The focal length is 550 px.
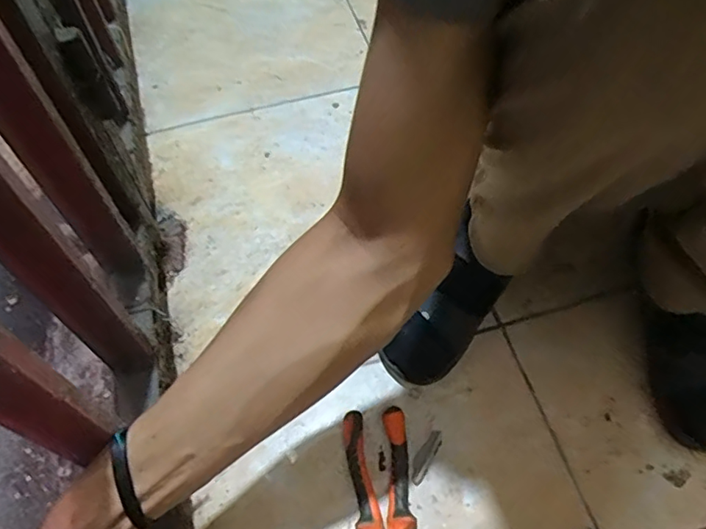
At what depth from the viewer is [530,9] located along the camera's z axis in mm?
209

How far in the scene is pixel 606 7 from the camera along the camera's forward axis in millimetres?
176

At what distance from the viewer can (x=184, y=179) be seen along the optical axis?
0.712 meters

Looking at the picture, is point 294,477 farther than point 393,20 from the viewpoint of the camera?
Yes

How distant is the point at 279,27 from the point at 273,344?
70.6 cm

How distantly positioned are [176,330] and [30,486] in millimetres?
238

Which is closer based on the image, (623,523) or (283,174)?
(623,523)

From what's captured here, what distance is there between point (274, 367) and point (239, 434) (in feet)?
0.167

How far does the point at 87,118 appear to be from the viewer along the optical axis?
0.467 metres

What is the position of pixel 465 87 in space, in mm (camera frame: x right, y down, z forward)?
(53, -82, 258)

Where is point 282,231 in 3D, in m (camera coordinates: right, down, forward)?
(-0.085, -0.039, 0.664)

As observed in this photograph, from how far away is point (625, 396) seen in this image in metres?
0.545

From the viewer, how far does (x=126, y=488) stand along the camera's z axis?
345 millimetres

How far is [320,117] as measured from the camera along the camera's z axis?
30.27 inches

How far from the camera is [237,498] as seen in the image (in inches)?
19.71

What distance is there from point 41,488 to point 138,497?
1.141 feet

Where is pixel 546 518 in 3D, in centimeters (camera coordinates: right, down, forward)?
(16.8, 22.2, 48.4)

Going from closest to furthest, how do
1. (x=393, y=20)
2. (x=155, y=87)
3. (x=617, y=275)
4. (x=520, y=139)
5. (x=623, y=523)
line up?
(x=393, y=20) < (x=520, y=139) < (x=623, y=523) < (x=617, y=275) < (x=155, y=87)

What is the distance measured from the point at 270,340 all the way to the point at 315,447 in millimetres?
232

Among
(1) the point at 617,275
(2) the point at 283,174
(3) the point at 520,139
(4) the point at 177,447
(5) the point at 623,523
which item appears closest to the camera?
(3) the point at 520,139

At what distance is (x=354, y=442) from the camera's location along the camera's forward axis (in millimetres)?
500

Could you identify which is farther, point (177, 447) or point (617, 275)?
point (617, 275)

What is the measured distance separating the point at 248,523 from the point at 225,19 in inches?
29.62
